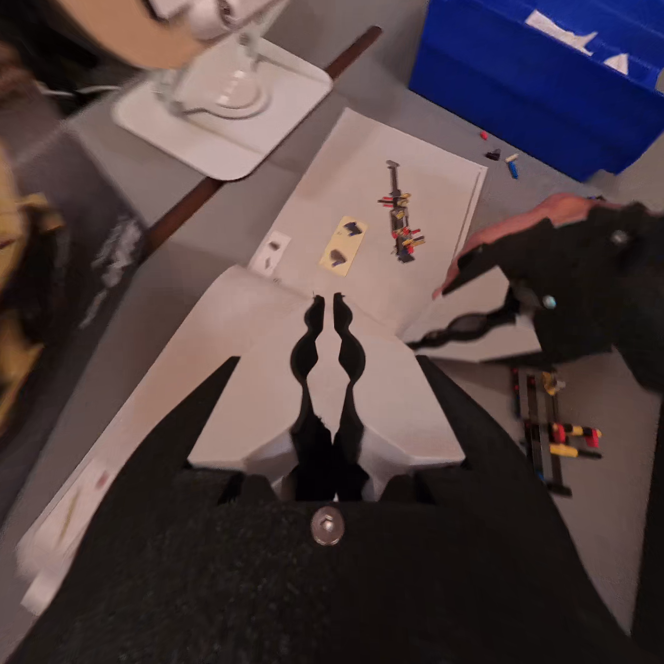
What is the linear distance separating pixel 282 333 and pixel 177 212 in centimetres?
24.7

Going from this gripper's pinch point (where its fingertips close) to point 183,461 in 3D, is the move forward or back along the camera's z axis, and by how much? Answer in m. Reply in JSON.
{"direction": "back", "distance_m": 0.089}

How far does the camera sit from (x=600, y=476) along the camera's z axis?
247 millimetres

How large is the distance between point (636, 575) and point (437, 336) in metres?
0.25

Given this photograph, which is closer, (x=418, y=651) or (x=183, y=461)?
(x=418, y=651)

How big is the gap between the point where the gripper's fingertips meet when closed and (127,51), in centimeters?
18.5

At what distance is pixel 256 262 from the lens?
26.5 centimetres

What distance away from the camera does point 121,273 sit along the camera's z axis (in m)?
0.23

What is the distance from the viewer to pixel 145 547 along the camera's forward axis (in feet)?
0.16

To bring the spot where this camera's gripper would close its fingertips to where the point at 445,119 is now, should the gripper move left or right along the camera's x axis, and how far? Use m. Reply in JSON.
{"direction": "right", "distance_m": 0.151}

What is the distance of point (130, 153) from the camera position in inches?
11.48

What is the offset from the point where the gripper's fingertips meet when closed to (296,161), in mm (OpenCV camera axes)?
(-41, -179, 164)

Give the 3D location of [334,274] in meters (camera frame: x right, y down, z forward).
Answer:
(0.002, -0.056, 0.273)

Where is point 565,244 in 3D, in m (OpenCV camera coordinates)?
(0.127, -0.048, 0.152)

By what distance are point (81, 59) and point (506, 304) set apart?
193.6 centimetres

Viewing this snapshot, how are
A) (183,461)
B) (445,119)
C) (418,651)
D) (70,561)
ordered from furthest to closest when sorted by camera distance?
(445,119) > (70,561) > (183,461) > (418,651)

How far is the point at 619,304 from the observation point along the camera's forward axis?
0.10 meters

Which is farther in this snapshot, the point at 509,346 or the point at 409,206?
the point at 409,206

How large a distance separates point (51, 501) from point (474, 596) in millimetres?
272

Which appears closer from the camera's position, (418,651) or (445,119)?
(418,651)

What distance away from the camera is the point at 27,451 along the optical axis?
189 millimetres

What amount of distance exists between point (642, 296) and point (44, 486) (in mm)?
338

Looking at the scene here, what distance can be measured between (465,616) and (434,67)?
49.3 centimetres

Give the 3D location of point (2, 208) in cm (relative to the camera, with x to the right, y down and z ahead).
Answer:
(-17.1, -6.4, 14.5)

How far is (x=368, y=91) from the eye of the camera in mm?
369

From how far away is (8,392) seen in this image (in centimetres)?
16.8

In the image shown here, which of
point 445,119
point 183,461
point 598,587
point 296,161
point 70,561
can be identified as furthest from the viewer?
point 445,119
